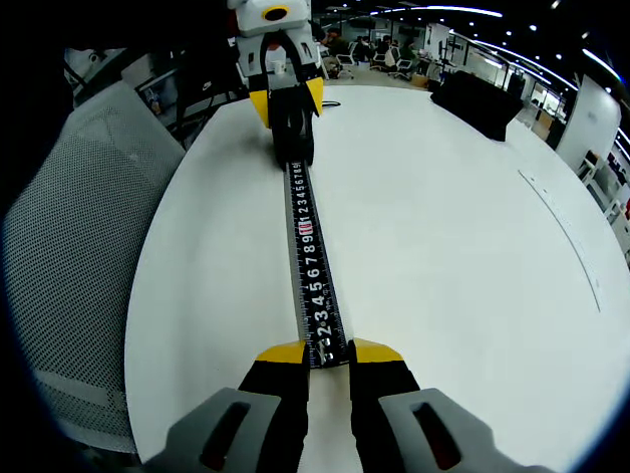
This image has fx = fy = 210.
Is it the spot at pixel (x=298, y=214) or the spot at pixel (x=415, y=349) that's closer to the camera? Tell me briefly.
That's the spot at pixel (x=415, y=349).
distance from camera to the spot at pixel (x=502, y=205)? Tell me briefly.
Somewhere near 19.1 cm.
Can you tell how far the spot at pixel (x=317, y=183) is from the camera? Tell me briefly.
Roughly 22.0 cm.
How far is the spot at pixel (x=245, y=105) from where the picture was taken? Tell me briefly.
Roughly 43.6 cm.
